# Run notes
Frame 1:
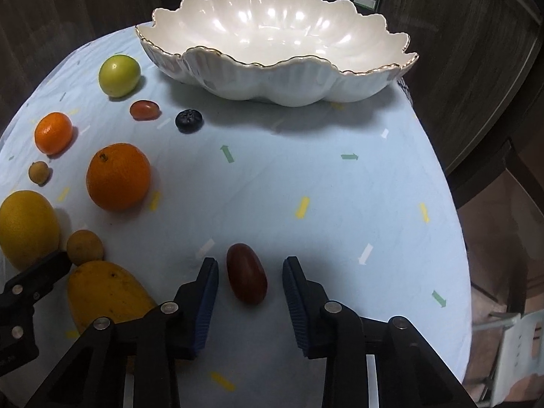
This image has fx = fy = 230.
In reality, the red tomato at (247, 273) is 2 centimetres wide.
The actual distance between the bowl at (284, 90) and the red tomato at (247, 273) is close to 11 centimetres.
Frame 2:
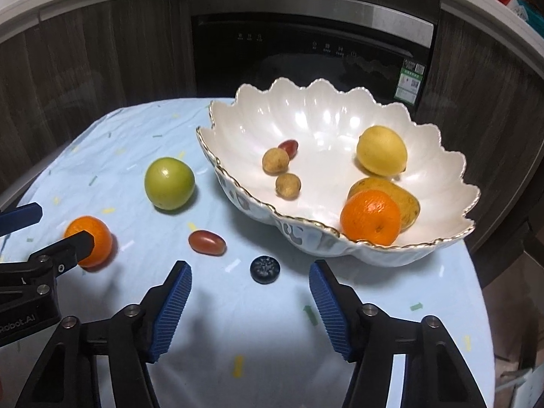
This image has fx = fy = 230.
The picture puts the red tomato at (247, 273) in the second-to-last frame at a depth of 11 centimetres.
